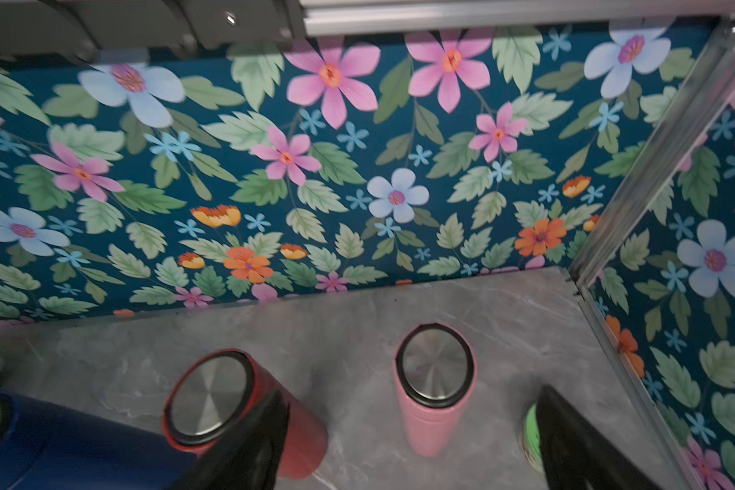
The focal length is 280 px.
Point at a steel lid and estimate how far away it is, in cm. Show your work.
Pixel: (436, 366)
Opposite edges: (413, 399), (456, 334)
Apparent span = √((456 - 413)² + (399 - 334)²) = 78 px
Real span ≈ 5.5 cm
Depth = focal length × real span / apparent span = 280 × 5.5 / 78 = 19.7 cm
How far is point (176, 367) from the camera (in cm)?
44.1
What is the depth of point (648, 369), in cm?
44.2
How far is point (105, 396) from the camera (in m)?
0.416
